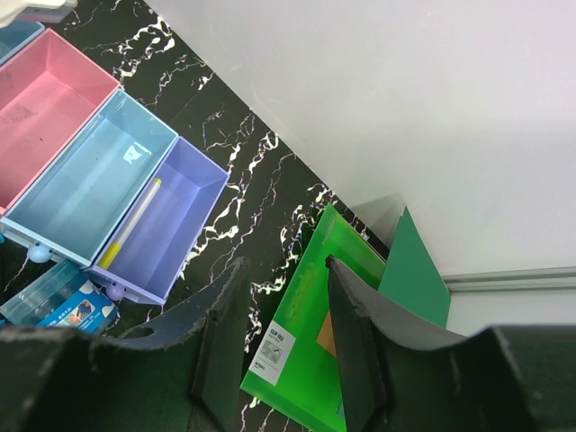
The estimated depth of the blue bin at (73, 207) from the camera is 0.369 m.
The remaining forward travel before the fingers are even with the pink bin at (52, 87) is 0.274 m.
With the gripper as reference, the purple bin at (145, 269) sits to the left.
The lateral shift required before the jaws line up with the blue bin at (73, 207) is 0.228 m to the left.
To line the gripper up with the pink bin at (52, 87), it needs to move 0.257 m to the left.
Counting only the direction the gripper points, the purple bin at (145, 269) is ahead of the jaw tips by 0.135 m.
